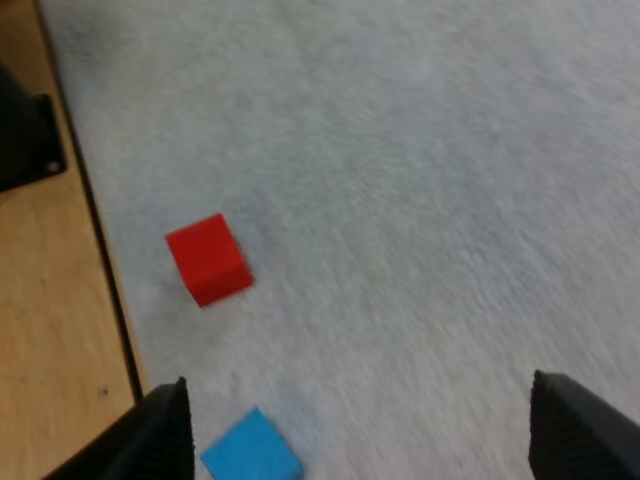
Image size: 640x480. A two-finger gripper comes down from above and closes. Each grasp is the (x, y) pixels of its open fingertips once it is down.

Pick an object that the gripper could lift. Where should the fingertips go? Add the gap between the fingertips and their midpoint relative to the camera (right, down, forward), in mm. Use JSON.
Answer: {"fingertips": [[171, 287], [255, 249]], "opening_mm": 61, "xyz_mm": [-76, 13, 411]}

